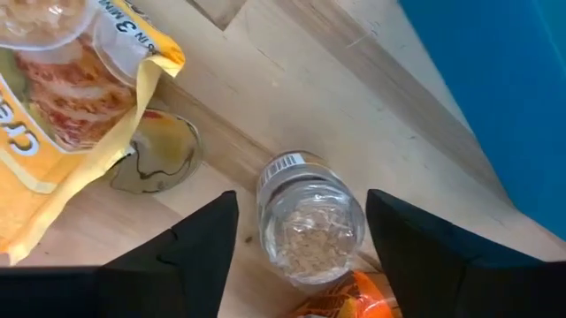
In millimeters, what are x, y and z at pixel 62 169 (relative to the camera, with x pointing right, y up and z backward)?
(-83, -5, -109)

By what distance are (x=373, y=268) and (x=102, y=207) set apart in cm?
15.5

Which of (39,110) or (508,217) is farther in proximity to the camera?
(508,217)

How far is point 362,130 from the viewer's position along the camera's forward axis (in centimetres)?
15.0

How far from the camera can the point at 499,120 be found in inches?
4.93

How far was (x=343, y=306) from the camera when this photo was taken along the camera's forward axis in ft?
0.46

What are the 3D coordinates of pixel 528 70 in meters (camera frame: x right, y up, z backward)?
(0.078, 0.027, -0.090)

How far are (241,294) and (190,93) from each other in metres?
0.12

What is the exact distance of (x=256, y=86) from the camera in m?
0.14

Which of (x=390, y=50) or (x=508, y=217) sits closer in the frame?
(x=390, y=50)

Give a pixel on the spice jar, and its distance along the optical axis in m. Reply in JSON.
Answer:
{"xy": [311, 224], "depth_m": 0.099}

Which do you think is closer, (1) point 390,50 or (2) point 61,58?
(2) point 61,58

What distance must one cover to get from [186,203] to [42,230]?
59mm

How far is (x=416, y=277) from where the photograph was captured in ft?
0.25

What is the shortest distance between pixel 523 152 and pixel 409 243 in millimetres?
88

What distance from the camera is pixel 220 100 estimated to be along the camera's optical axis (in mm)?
139

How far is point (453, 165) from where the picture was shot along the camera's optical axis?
16.0cm

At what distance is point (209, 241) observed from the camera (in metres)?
0.07
